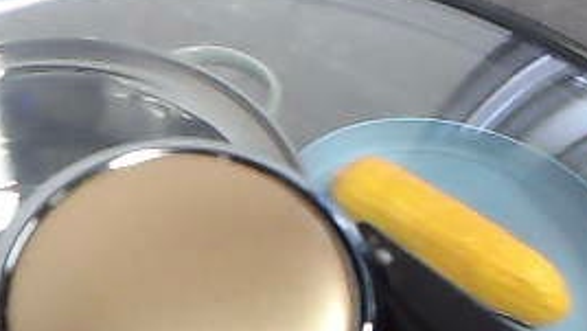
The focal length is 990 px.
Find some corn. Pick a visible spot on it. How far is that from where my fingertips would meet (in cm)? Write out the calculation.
Where the fingertips would meet: pixel (177, 258), depth ≈ 13.3 cm
Corn: pixel (447, 237), depth ≈ 52.7 cm
Forward = object depth − fingertip depth = 52.7 − 13.3 = 39.4 cm
Right of the fingertips ≈ 14.3 cm
Down from the fingertips ≈ 6.8 cm
Straight-line distance = √(forward² + right² + down²) = √(39.4² + 14.3² + 6.8²) = 42.5 cm
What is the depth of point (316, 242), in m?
0.102
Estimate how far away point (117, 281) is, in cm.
9.8
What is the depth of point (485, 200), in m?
0.570
